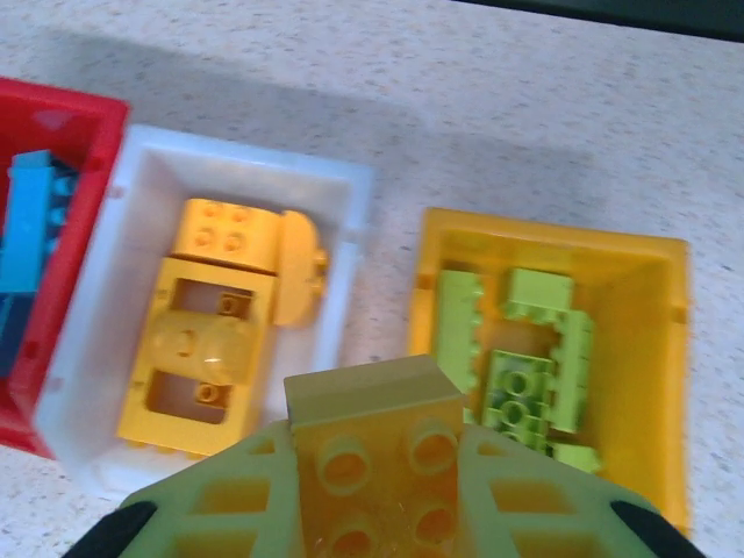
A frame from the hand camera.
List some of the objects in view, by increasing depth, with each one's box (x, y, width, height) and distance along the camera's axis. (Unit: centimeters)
- blue toy brick: [0, 151, 77, 143]; 22.3 cm
- white plastic bin: [35, 126, 338, 373]; 22.5 cm
- green toy brick: [551, 443, 51, 30]; 22.6 cm
- yellow plastic bin: [409, 208, 280, 326]; 22.6 cm
- blue toy brick: [0, 294, 34, 84]; 23.1 cm
- red plastic bin: [0, 78, 129, 379]; 23.4 cm
- green toy brick: [435, 271, 47, 123]; 23.8 cm
- green toy brick: [551, 310, 42, 122]; 23.9 cm
- green toy brick: [503, 269, 70, 55]; 24.2 cm
- green toy brick: [482, 351, 71, 101]; 24.6 cm

